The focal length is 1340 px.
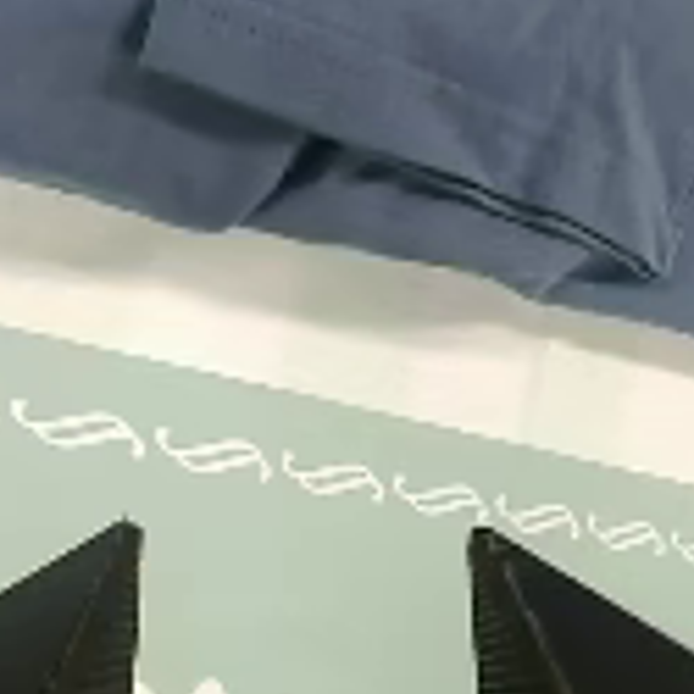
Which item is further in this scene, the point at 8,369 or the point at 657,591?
the point at 657,591

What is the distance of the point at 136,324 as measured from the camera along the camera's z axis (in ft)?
0.99

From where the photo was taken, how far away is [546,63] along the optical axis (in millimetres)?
352

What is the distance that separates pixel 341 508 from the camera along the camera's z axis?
1.102 ft

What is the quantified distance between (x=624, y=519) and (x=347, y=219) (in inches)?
5.15

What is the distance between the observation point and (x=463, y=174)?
0.34m

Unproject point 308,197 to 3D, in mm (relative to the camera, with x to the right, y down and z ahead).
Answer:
(-9, -36, 319)

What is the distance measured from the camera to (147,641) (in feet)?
1.01

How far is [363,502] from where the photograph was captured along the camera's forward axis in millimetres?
340

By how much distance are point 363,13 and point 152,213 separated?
0.07 m

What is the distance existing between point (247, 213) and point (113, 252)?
3.3cm

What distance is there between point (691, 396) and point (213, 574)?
163mm

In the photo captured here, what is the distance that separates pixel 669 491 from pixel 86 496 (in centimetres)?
18.4

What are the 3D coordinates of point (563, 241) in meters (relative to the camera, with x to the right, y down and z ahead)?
(0.058, -0.028, 0.360)

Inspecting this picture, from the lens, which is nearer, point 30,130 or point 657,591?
point 30,130

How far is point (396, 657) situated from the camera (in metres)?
0.35

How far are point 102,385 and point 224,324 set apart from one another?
0.110 ft

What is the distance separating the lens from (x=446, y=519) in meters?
0.35

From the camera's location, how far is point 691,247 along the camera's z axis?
0.39 meters

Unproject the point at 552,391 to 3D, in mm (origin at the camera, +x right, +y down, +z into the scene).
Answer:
(57, 12, 371)
